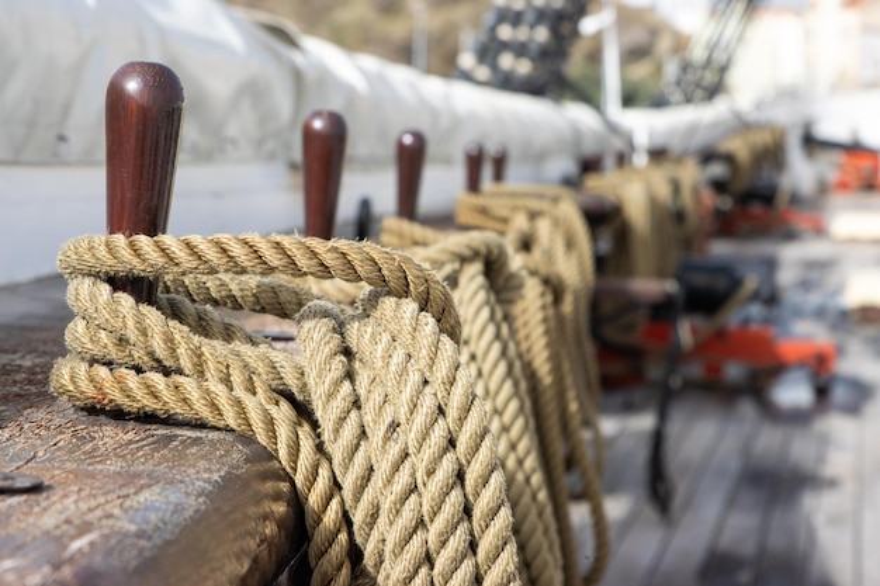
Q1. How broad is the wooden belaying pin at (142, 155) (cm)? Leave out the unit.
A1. 4.6

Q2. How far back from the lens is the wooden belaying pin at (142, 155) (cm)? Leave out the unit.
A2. 109.7

